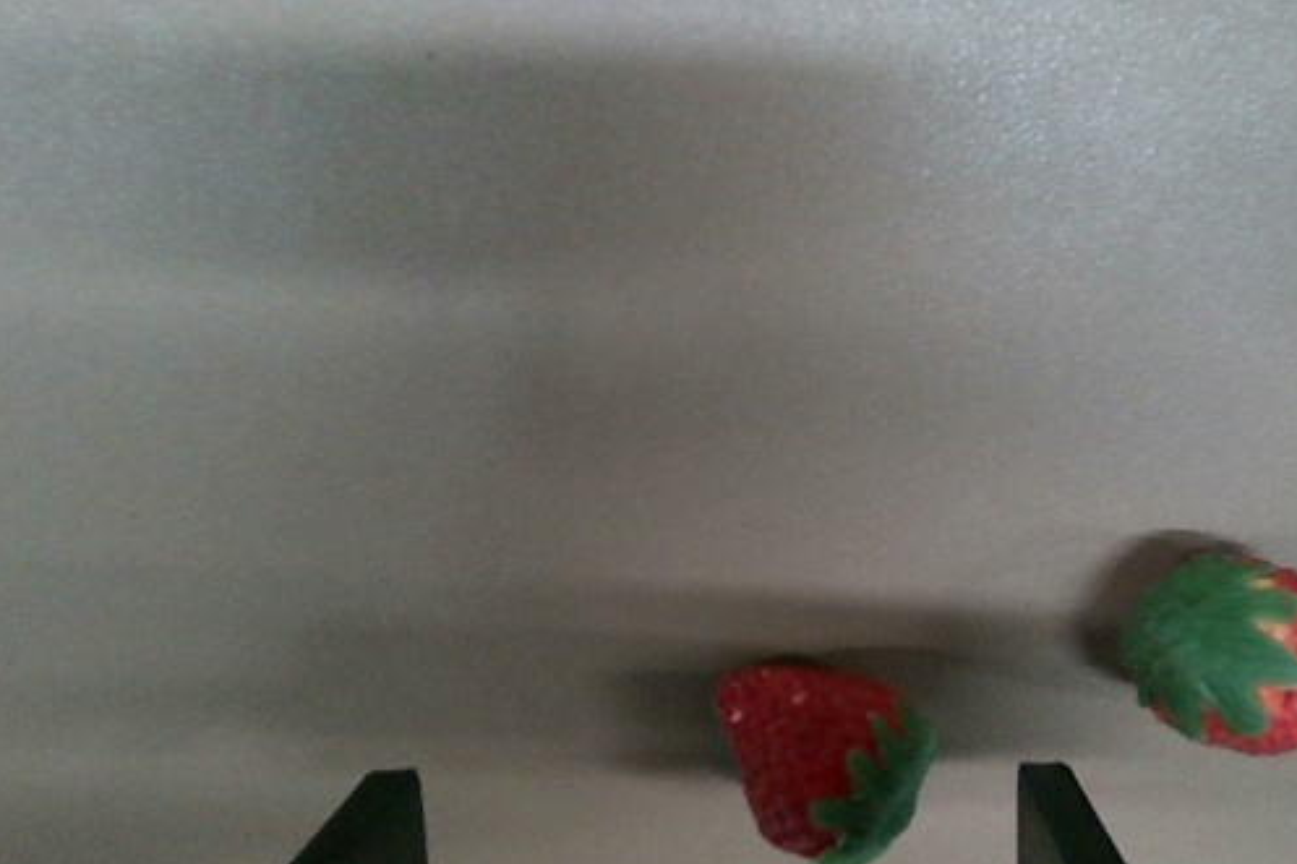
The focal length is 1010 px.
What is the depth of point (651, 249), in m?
0.153
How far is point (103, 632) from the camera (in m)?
0.170
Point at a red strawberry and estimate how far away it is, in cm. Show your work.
Location: (831, 753)
Edge pixels: (727, 732), (917, 798)
Apparent size = sqrt((917 - 727)^2 + (798 - 732)^2) = 201 px
Physical size ≈ 3.2 cm
Distance from the camera = focal length * physical size / apparent size = 1010 * 3.2 / 201 = 16.1 cm
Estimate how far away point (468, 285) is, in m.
0.154
